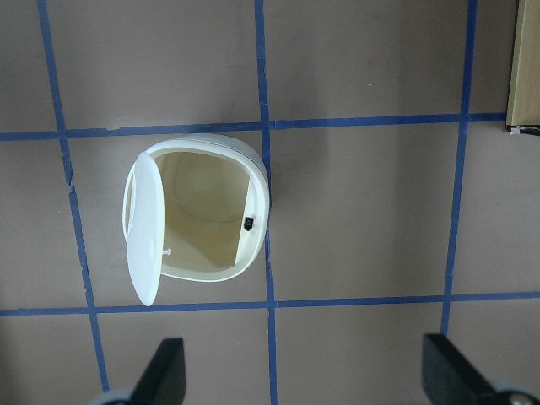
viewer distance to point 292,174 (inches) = 18.6
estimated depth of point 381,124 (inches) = 18.0
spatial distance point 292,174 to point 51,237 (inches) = 12.6
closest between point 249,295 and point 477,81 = point 477,81
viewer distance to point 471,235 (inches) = 19.5
